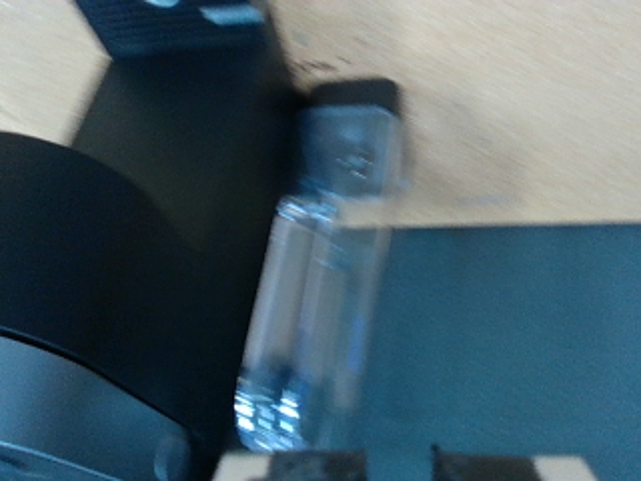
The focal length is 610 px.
Prompt: Checking: how far is the surface at [277, 391] from my camera right now? (Unit: inches)
Response: About 11.6 in.

Prompt: Checking: how far is the surface at [33, 45] from my camera right now? (Unit: inches)
Response: About 18.7 in.

Prompt: Checking: how far is the surface at [297, 335] from my camera right now? (Unit: inches)
Response: About 12.3 in.

Prompt: Checking: how far is the surface at [319, 89] from my camera right now? (Unit: inches)
Response: About 18.3 in.

Prompt: Checking: how far is the surface at [625, 79] from my camera right now? (Unit: inches)
Response: About 16.9 in.

Prompt: Checking: how far is the surface at [533, 285] from my camera right now? (Unit: inches)
Response: About 22.6 in.

Prompt: Estimate the camera's range to the surface at [543, 43]. (Unit: inches)
Response: About 16.2 in.

